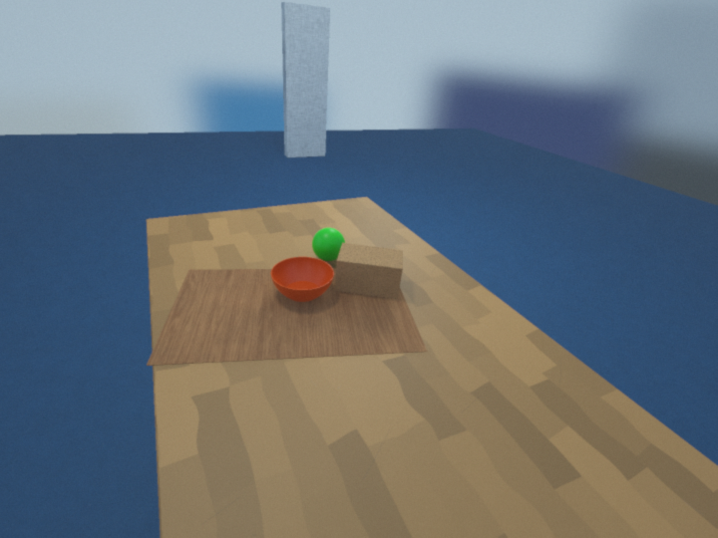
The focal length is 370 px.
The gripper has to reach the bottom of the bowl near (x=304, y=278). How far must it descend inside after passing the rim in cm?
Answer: 4.1
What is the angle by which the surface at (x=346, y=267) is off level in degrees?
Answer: 89
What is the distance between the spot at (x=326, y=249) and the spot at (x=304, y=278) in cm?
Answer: 7.9
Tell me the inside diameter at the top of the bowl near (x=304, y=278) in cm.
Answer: 11.1
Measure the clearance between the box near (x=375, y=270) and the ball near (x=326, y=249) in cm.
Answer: 2.3
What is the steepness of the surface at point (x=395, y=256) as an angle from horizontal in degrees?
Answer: 0
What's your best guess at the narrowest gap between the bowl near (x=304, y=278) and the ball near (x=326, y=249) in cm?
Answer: 4.6
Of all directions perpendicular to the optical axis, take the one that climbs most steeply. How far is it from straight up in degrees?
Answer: 31
